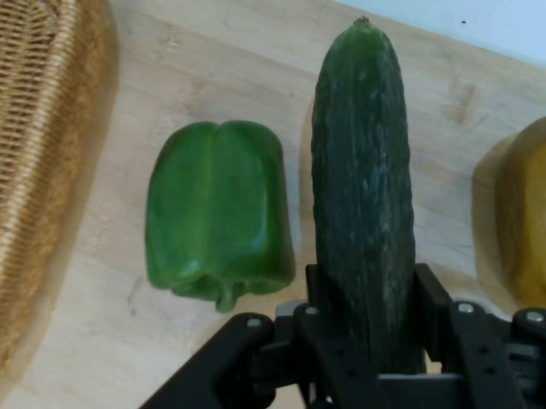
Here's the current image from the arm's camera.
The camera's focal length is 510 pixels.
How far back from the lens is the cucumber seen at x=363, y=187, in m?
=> The depth is 0.157 metres.
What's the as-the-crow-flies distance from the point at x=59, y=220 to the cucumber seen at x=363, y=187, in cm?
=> It's about 18.3 centimetres.
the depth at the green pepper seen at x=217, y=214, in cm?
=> Estimated at 22.1 centimetres.
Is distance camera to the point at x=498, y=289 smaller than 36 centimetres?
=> yes
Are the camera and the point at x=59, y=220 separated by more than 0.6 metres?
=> no
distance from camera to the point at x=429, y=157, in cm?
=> Roughly 27.3 centimetres from the viewpoint.
